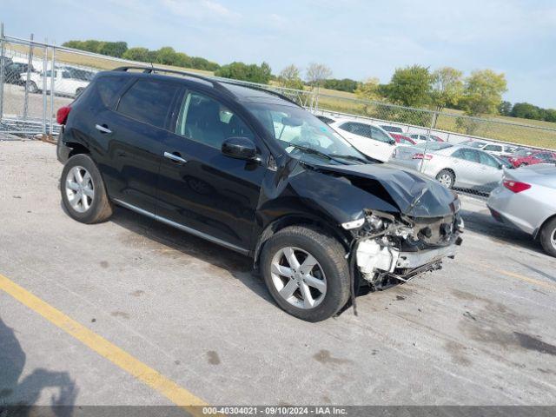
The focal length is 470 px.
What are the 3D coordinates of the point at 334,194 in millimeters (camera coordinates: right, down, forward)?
(446, -114, 3783)

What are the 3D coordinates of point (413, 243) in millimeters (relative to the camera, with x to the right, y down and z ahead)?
(1109, 287, 3875)

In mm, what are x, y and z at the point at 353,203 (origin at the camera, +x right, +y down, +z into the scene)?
(587, -37, 3709)

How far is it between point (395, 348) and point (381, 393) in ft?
2.20

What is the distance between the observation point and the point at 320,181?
3.91 metres

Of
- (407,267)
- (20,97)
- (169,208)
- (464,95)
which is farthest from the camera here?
(464,95)

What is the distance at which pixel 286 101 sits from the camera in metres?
5.49

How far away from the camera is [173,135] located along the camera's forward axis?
4691 millimetres

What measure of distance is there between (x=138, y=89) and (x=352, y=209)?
290 centimetres

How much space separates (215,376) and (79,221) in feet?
11.0

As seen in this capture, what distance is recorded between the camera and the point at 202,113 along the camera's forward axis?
466 cm

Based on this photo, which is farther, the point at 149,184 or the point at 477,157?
the point at 477,157

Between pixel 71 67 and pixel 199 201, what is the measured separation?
35.0 feet

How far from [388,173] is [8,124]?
10.3 metres

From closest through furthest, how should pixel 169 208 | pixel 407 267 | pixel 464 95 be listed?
pixel 407 267, pixel 169 208, pixel 464 95

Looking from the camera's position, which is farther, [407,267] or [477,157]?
[477,157]

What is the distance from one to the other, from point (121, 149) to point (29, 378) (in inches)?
109

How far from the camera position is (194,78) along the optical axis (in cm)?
511

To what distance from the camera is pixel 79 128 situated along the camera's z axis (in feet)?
17.8

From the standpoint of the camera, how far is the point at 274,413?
9.16 feet

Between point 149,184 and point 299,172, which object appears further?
point 149,184

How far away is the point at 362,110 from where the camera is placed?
3003 centimetres

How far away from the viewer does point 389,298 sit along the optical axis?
4.71 metres
